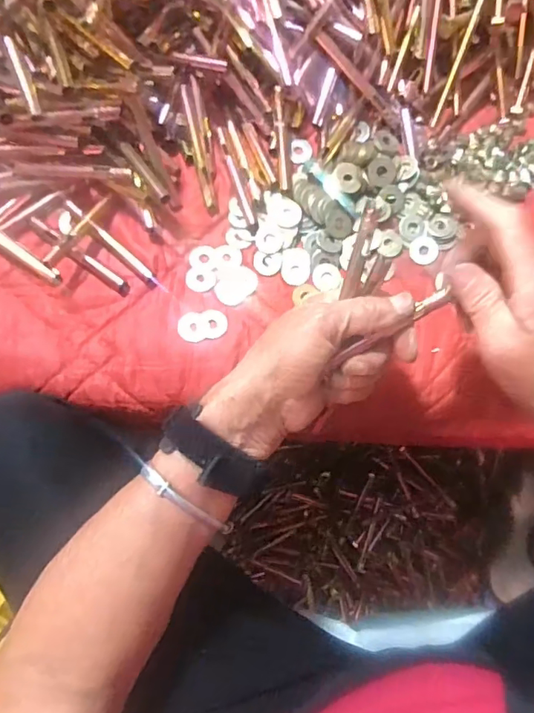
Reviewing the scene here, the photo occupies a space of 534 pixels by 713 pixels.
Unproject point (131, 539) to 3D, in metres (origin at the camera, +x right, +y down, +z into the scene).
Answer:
(-0.079, 0.108, 0.303)

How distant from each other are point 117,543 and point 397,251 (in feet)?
0.98

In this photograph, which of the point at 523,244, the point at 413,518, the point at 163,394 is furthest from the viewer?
the point at 413,518

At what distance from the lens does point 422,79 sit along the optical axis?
0.43 metres

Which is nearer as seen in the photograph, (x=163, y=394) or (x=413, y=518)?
(x=163, y=394)

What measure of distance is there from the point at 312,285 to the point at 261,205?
0.246 ft

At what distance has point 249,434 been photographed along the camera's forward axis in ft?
1.03

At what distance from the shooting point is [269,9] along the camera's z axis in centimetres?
42.4

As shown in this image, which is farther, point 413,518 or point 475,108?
point 413,518

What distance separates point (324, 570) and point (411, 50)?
24.41 inches

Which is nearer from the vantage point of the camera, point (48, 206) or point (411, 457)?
point (48, 206)

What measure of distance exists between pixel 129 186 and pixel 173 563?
0.28 metres

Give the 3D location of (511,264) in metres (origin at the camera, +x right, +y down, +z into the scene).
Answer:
(0.133, -0.050, 0.276)

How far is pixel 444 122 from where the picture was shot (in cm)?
43.9

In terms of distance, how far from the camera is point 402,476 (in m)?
0.69

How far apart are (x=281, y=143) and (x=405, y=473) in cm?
46.0

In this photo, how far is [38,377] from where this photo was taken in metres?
0.40

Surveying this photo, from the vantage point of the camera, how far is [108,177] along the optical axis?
418 millimetres

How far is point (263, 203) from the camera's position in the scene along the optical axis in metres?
0.43

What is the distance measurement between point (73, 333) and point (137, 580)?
0.659ft

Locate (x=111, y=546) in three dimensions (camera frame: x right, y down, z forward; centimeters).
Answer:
(-9.0, 11.1, 30.2)

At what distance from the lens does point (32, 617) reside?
29.3 centimetres

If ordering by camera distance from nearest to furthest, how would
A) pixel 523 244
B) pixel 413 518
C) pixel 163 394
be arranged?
pixel 523 244
pixel 163 394
pixel 413 518
